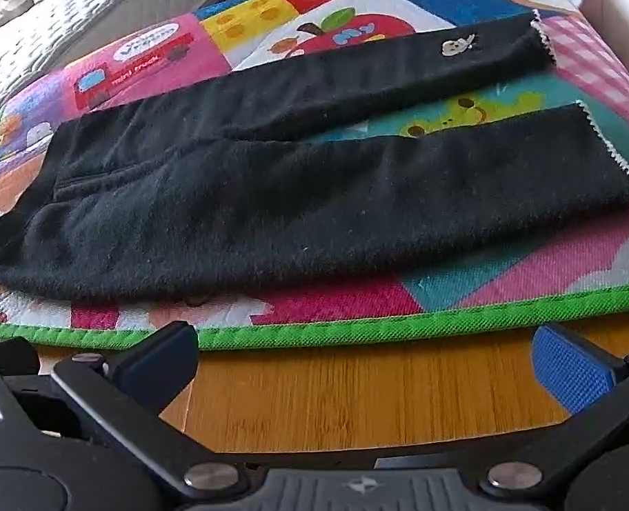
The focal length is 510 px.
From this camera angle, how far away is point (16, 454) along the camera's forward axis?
5.9 cm

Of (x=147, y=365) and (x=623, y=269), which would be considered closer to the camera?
(x=147, y=365)

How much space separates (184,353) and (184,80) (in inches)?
17.25

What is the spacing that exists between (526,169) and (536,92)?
9.9 centimetres

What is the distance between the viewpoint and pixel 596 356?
9.5cm

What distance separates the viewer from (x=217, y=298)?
0.291m

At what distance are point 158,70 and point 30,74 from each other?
483 mm

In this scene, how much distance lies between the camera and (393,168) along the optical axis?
0.303 metres

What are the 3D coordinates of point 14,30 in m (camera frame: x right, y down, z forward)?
(-0.917, -0.635, 1.242)

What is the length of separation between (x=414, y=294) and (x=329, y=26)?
13.47 inches

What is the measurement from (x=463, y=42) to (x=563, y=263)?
0.782 ft

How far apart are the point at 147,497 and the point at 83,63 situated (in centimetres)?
66.6

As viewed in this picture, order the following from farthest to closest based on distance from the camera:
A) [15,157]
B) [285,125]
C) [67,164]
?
[15,157] → [67,164] → [285,125]

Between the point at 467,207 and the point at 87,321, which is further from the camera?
the point at 87,321

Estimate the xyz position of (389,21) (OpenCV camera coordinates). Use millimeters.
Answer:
(70, -226, 460)

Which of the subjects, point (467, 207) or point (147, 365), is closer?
point (147, 365)

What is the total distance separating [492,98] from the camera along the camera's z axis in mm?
337

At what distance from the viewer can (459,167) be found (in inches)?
11.16

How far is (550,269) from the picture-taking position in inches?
9.13

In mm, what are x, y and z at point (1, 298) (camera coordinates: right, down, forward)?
(-245, 39, 350)

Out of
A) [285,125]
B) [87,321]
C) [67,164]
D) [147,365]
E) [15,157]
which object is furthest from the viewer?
[15,157]

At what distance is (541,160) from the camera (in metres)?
0.267

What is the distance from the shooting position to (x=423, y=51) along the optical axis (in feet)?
1.295
